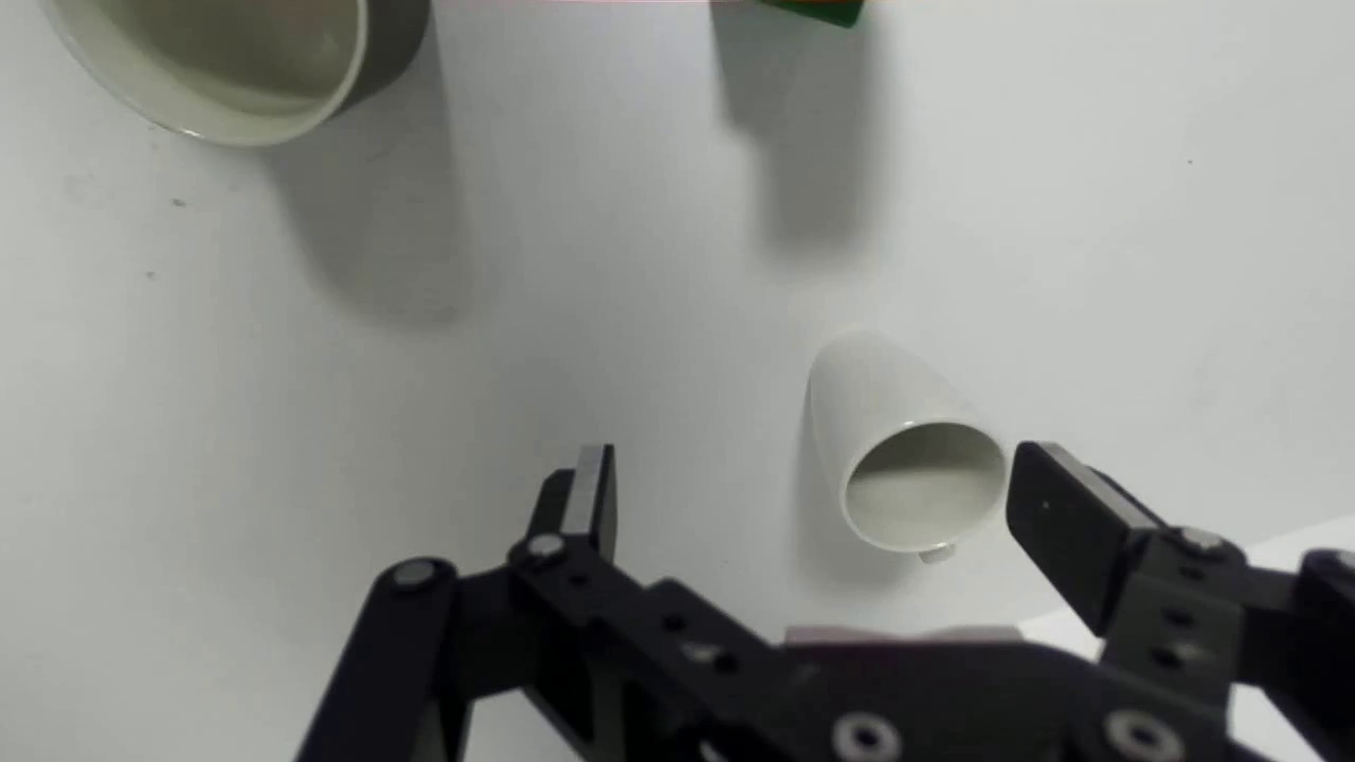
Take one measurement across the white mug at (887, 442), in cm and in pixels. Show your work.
Physical span ≈ 10.7 cm
Edges: (814, 365), (971, 531)
Apparent span = sqrt((971 - 814)^2 + (531 - 365)^2) = 228 px
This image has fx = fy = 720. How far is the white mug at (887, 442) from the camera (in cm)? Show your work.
Distance = focal length * physical span / apparent span = 720 * 10.7 / 228 = 33.8 cm
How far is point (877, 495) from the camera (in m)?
0.340
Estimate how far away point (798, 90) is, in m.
0.313
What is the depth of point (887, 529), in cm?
31.8
